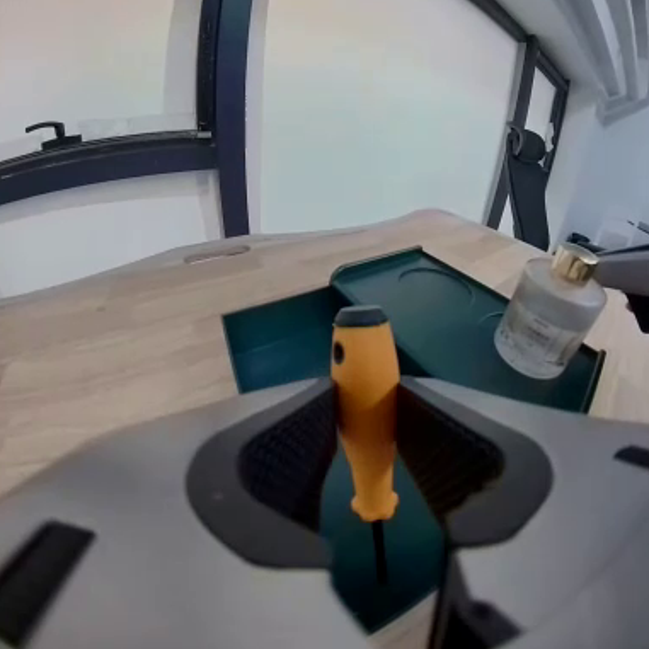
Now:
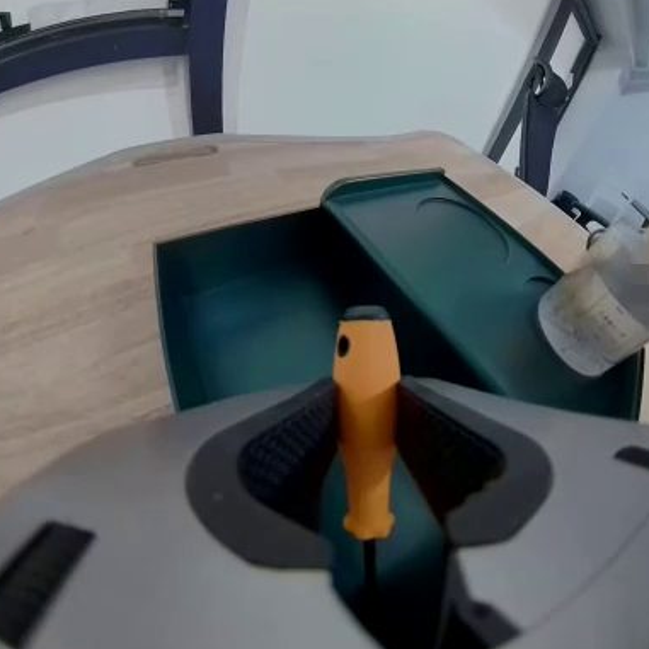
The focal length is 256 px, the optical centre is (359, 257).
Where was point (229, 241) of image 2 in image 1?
[269, 313]
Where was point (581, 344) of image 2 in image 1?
[523, 353]
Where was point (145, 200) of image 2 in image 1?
[197, 288]
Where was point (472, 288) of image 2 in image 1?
[439, 328]
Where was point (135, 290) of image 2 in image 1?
[196, 352]
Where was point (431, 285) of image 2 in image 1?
[408, 328]
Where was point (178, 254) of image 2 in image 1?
[234, 323]
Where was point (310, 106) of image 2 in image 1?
[321, 203]
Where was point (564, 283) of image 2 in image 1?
[506, 312]
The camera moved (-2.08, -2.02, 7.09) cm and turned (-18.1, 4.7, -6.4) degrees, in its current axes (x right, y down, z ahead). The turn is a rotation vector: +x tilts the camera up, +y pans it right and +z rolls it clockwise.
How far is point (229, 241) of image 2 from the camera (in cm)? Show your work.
In image 1: (269, 313)
Lens distortion: too large to triangulate
Depth by eye ~ 15.3 cm
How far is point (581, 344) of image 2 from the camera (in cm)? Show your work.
In image 1: (523, 353)
Lens distortion: too large to triangulate
Depth by eye ~ 10.4 cm
